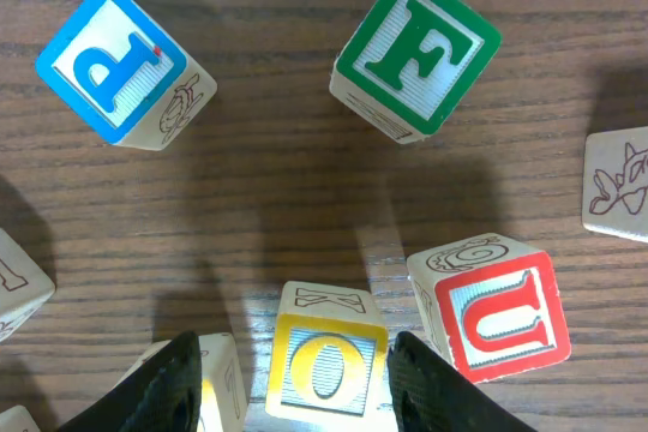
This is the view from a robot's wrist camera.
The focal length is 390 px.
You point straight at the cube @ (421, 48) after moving 3.2 cm right and 6.7 cm up.
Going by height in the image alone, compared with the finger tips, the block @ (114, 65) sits higher.
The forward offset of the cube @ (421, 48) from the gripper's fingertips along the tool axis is 2.9 cm.
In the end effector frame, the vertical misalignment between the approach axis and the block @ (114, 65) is 6.4 cm up.
